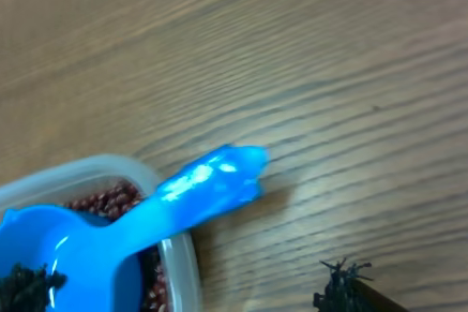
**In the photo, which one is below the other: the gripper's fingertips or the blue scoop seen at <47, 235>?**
The gripper's fingertips.

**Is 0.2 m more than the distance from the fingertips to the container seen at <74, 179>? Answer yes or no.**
Yes.

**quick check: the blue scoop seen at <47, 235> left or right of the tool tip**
Left.

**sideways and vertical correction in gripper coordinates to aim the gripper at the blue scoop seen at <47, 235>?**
Left by 0.077 m, then down by 0.044 m.

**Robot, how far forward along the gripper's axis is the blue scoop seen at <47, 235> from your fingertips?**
About 0.082 m.

